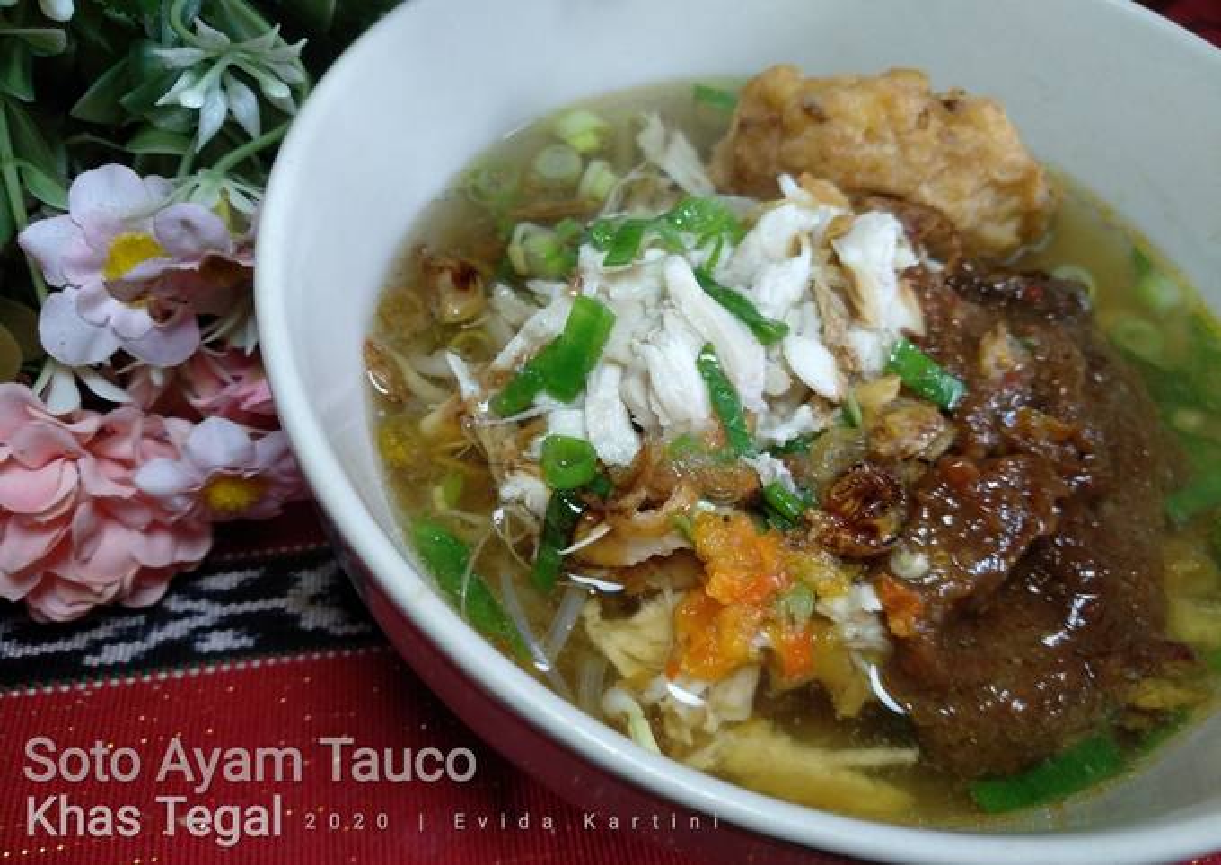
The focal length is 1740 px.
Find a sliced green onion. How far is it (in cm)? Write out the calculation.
Pixel: (1053, 777)
Opposite edges: (977, 804), (1121, 752)
Apparent span = √((1121 − 977)² + (804 − 752)²) = 153 px
Physical span ≈ 2.4 cm
Depth = focal length × physical span / apparent span = 1740 × 2.4 / 153 = 27.3 cm
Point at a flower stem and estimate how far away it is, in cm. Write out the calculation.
Pixel: (248, 149)
Opposite edges: (214, 169), (288, 126)
Apparent span = √((288 − 214)² + (169 − 126)²) = 86 px
Physical span ≈ 1.5 cm
Depth = focal length × physical span / apparent span = 1740 × 1.5 / 86 = 30.3 cm
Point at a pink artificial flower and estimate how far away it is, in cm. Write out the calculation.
Pixel: (131, 270)
Opposite edges: (47, 280), (248, 255)
Apparent span = √((248 − 47)² + (280 − 255)²) = 203 px
Physical span ≈ 3.4 cm
Depth = focal length × physical span / apparent span = 1740 × 3.4 / 203 = 29.1 cm
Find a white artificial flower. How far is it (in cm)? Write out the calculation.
Pixel: (227, 83)
Opposite edges: (157, 101), (304, 70)
Apparent span = √((304 − 157)² + (101 − 70)²) = 150 px
Physical span ≈ 2.5 cm
Depth = focal length × physical span / apparent span = 1740 × 2.5 / 150 = 29.0 cm
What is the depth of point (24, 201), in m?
0.298
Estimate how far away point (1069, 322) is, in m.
0.324
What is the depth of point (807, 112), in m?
0.328
